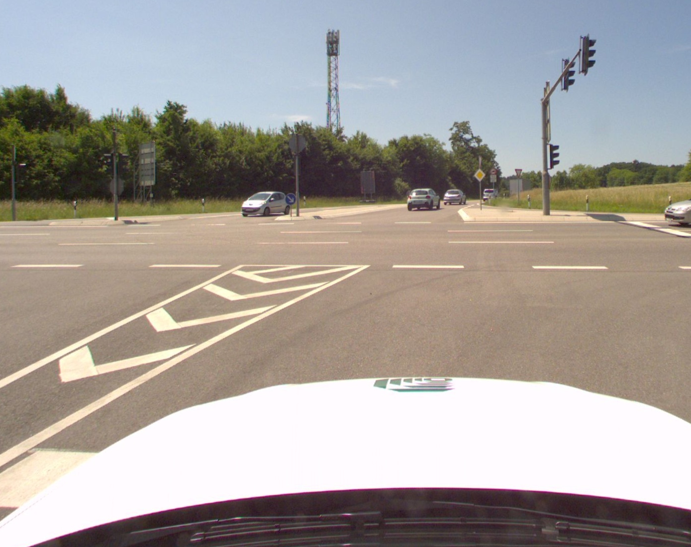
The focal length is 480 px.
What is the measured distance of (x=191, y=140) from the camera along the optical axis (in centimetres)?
5386

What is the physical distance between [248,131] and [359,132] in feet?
58.8

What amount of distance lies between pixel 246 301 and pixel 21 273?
634 cm

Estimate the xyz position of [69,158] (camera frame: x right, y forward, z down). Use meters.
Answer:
(-24.00, 45.06, -10.29)

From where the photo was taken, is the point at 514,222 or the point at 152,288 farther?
the point at 514,222

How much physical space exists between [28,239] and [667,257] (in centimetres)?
2009

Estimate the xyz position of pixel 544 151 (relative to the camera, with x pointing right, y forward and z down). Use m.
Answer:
(9.55, 21.45, -5.66)

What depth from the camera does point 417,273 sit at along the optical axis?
367 inches

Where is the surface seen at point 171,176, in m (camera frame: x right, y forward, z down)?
(-17.95, 52.76, -10.30)

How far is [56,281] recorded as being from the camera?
9806 millimetres

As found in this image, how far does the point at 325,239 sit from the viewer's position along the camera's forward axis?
15.7m

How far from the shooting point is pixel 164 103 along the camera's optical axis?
182ft

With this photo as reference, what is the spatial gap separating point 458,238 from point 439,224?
5.42 metres

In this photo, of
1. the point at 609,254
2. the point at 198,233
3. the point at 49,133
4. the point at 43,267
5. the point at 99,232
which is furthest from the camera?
the point at 49,133

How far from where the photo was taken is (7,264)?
12.3 meters

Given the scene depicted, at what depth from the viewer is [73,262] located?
12.3 m

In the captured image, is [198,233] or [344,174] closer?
[198,233]

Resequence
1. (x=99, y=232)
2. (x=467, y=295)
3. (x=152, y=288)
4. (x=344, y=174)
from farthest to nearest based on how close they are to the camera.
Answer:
(x=344, y=174), (x=99, y=232), (x=152, y=288), (x=467, y=295)

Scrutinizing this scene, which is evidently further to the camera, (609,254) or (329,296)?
(609,254)

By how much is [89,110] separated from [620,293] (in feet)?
190

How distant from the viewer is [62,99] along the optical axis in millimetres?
53374

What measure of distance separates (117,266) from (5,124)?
50.1 m

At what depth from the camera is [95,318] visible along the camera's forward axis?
6.68 metres
